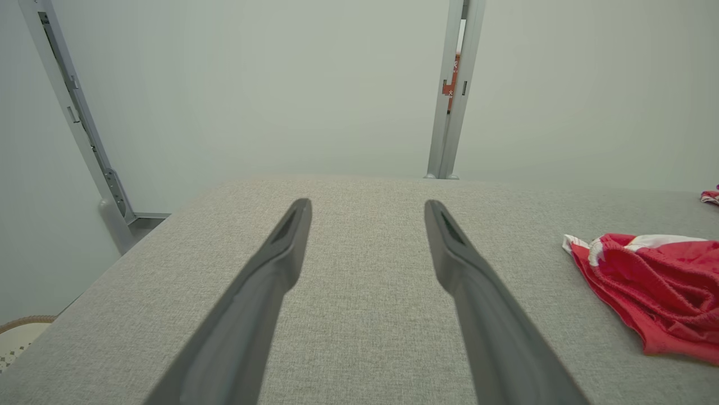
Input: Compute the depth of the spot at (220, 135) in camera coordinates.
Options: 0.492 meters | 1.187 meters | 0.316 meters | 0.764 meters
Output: 0.764 meters
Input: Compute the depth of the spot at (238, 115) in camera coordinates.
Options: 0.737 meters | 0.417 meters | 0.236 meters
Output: 0.737 meters
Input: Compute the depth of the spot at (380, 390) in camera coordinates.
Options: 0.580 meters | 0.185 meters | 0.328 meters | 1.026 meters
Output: 0.185 meters
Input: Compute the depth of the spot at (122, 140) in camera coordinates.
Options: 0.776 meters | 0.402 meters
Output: 0.776 meters
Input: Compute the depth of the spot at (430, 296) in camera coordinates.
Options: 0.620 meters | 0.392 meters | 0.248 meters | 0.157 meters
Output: 0.248 meters
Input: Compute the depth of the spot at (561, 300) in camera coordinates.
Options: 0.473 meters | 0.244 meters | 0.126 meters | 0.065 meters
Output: 0.244 meters
